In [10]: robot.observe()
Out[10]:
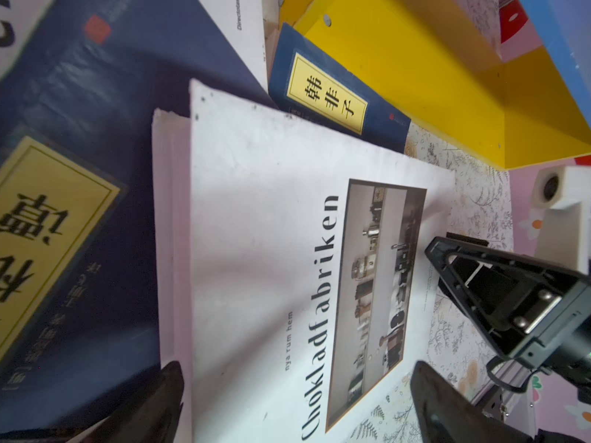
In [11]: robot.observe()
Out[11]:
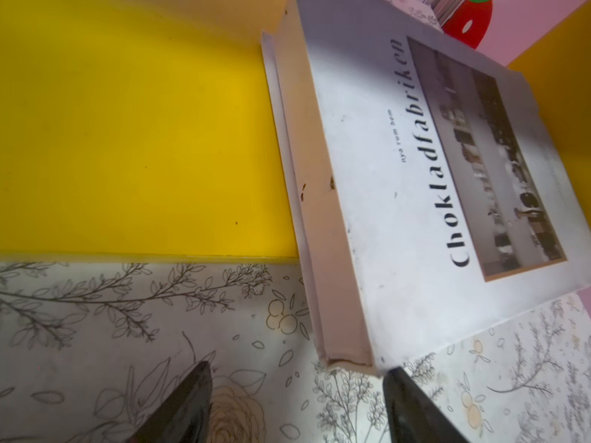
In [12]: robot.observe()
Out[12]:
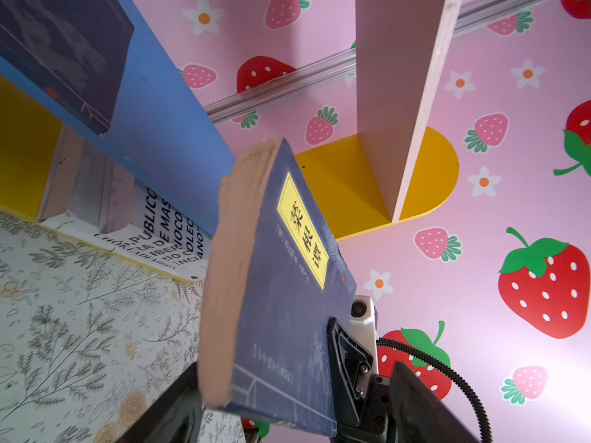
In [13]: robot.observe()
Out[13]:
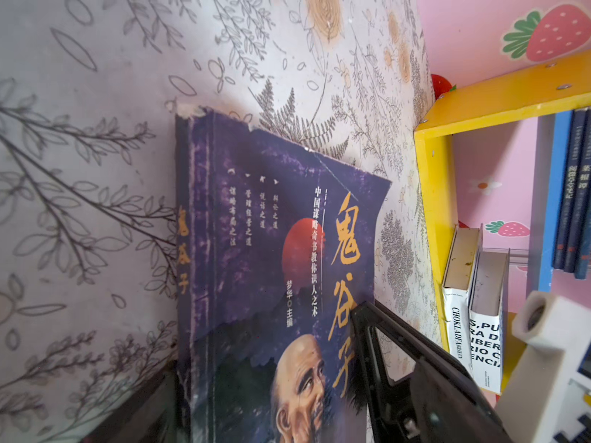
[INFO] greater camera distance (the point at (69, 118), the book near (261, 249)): The book near (261, 249).
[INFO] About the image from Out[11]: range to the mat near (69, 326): 89mm.
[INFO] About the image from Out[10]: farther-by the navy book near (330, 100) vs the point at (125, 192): 110mm.
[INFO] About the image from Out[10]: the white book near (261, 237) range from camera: 103mm.
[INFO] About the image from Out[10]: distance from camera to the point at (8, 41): 86mm.
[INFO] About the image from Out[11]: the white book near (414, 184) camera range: 115mm.
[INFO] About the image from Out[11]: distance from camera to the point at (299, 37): 120mm.
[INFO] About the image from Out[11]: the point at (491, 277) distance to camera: 117mm.
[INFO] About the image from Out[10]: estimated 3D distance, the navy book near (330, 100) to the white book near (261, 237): 160mm.
